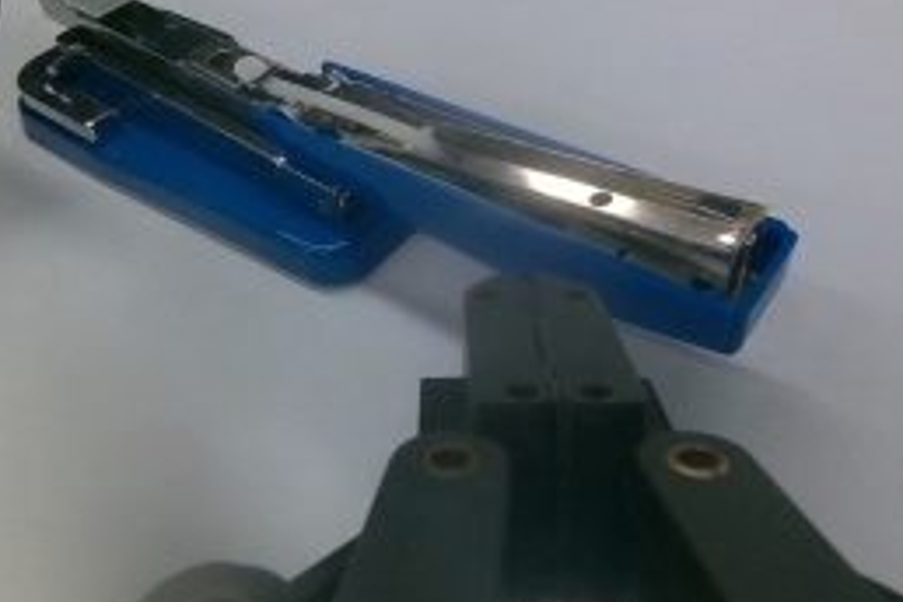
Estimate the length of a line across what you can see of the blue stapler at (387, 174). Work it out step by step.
Physical size: about 4.5 cm
Endpoints: (349, 282), (418, 91)
Size in pixels = sqrt((418 - 349)^2 + (282 - 91)^2) = 203 px
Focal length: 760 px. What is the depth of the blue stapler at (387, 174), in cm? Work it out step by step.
Distance from the camera = focal length * physical size / size in pixels = 760 * 4.5 / 203 = 16.8 cm
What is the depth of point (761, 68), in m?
0.222
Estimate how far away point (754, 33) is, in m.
0.235
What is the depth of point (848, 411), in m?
0.143
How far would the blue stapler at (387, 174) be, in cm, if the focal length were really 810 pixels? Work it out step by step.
Distance from the camera = focal length * physical size / size in pixels = 810 * 4.5 / 203 = 18.0 cm
